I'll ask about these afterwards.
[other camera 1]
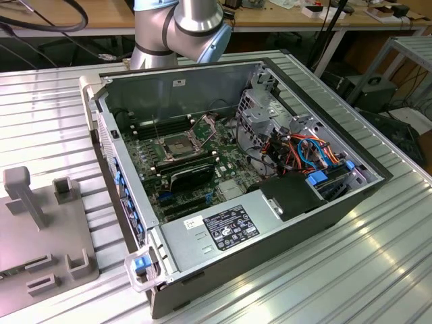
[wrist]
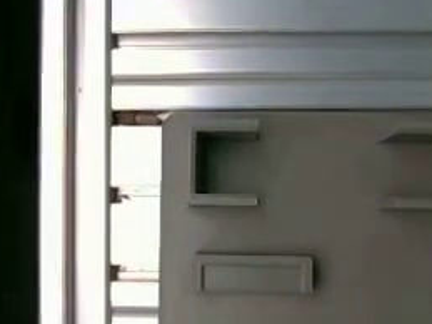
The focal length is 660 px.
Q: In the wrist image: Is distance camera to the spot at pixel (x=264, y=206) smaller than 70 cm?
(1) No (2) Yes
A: 2
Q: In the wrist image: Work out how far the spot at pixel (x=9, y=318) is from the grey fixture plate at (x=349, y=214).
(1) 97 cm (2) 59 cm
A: 1
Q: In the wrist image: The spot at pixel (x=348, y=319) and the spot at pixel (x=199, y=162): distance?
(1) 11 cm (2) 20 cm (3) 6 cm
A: 1
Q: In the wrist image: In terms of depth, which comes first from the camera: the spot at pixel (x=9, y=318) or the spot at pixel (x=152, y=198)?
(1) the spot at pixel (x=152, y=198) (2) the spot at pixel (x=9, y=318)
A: 1
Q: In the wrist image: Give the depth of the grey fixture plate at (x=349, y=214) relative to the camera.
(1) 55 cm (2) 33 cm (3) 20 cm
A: 2
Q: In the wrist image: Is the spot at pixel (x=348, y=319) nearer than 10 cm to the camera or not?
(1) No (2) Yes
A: 1
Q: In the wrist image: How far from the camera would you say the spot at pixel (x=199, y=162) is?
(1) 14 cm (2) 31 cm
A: 2
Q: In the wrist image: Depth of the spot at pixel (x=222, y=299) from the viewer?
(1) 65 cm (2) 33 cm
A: 2
